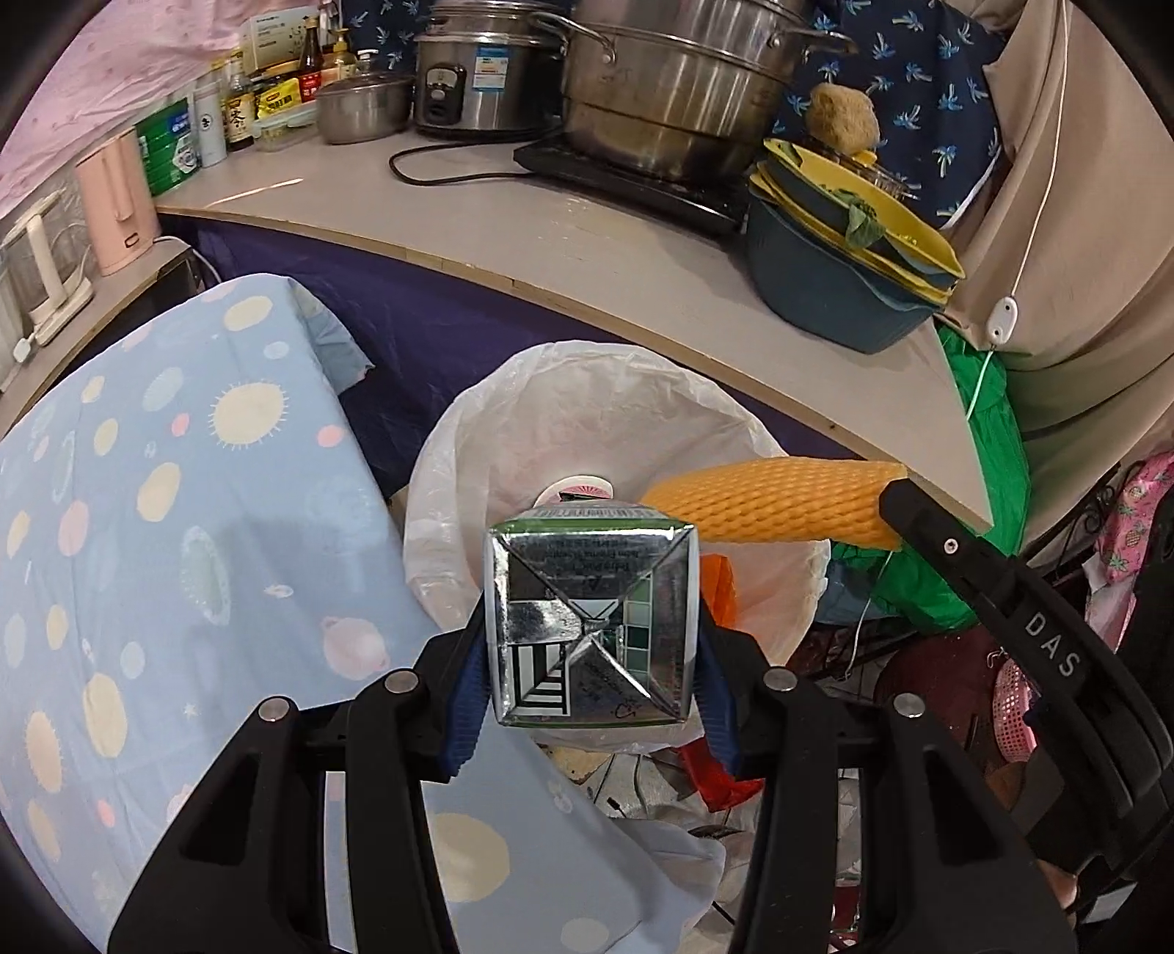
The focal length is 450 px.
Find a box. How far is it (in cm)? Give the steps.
Location: (593, 588)
Opposite edges: (486, 614), (697, 614)
Size in the image = 697 - 486 = 211 px
Physical size ~ 4.7 cm
Depth = focal length * physical size / size in the image = 450 * 4.7 / 211 = 10.0 cm
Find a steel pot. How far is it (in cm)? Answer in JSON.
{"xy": [706, 120], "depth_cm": 35.7}
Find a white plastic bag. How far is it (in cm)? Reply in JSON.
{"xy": [621, 415], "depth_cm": 35.3}
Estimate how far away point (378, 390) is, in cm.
66.3
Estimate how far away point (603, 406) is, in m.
0.345
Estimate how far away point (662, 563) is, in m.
0.099
